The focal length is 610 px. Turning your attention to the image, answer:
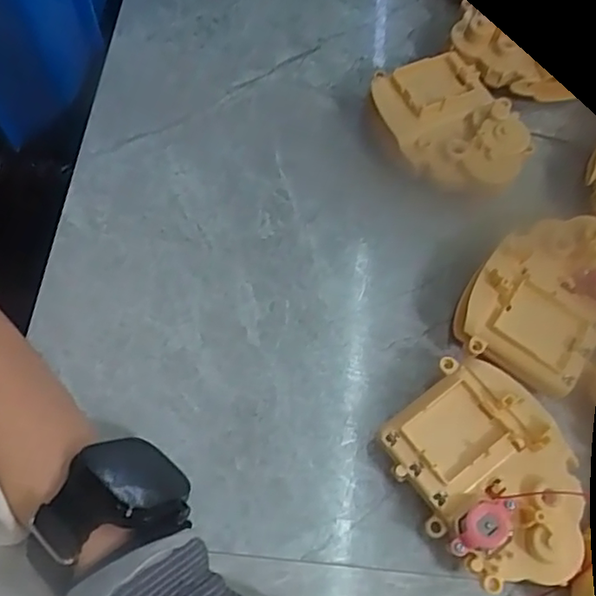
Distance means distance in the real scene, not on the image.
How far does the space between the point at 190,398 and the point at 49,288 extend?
0.331ft

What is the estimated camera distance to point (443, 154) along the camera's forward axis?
0.353 m

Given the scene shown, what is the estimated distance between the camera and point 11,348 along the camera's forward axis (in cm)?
28.2

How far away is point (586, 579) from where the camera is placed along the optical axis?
269mm

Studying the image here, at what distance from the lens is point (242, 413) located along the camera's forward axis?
1.031 ft

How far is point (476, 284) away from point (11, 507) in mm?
239

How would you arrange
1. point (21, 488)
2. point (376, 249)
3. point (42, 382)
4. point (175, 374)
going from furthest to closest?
point (376, 249) > point (175, 374) > point (42, 382) > point (21, 488)

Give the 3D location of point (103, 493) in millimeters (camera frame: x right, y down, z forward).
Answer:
(-76, 77, 241)

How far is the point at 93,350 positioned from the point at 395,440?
0.162 meters

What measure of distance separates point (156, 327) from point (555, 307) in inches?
8.19

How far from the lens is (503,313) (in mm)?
310

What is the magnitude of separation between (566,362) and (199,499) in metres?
0.192

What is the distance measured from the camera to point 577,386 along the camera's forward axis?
314mm

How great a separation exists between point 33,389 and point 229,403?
95mm

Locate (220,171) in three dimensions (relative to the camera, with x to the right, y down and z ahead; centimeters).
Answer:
(-4.7, -7.7, 37.5)

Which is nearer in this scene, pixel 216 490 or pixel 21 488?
pixel 21 488

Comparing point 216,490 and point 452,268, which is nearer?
point 216,490

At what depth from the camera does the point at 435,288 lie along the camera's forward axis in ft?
1.139

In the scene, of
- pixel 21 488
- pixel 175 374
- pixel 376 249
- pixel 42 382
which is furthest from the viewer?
pixel 376 249

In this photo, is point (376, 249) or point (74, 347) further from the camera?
point (376, 249)

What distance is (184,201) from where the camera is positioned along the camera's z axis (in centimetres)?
36.2

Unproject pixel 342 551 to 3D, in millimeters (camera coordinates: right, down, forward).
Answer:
(21, 120, 292)

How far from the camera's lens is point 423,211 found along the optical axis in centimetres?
36.7
